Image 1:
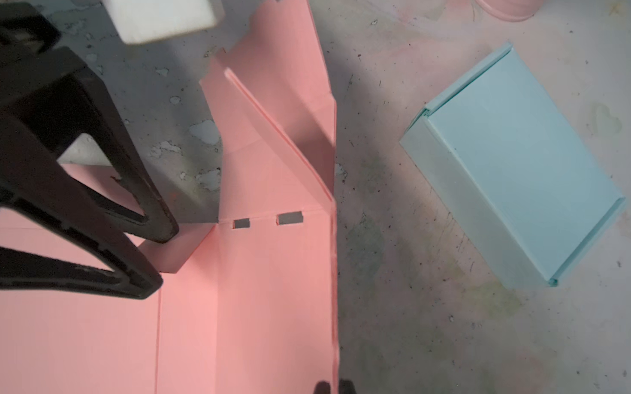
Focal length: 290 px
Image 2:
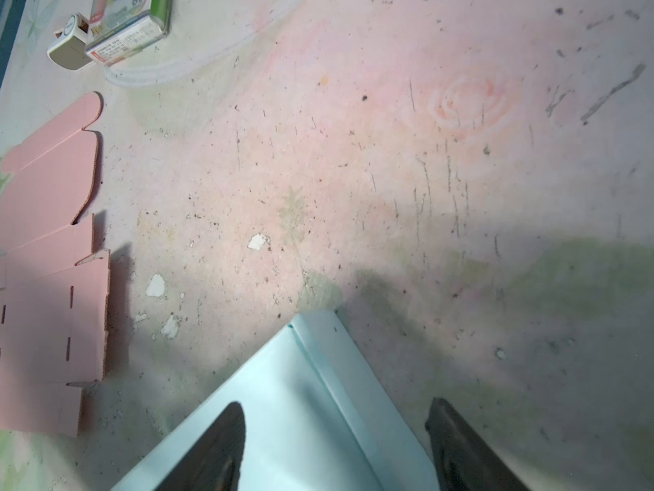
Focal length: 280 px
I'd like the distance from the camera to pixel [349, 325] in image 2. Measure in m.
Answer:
0.149 m
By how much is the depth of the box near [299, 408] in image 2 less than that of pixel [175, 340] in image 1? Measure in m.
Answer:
0.063 m
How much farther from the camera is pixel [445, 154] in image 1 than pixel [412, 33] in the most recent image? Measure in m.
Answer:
0.054 m
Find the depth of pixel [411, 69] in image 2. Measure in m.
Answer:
0.158 m
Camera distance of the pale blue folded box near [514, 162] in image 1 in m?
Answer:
0.214 m
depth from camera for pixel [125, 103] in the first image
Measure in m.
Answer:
0.229 m
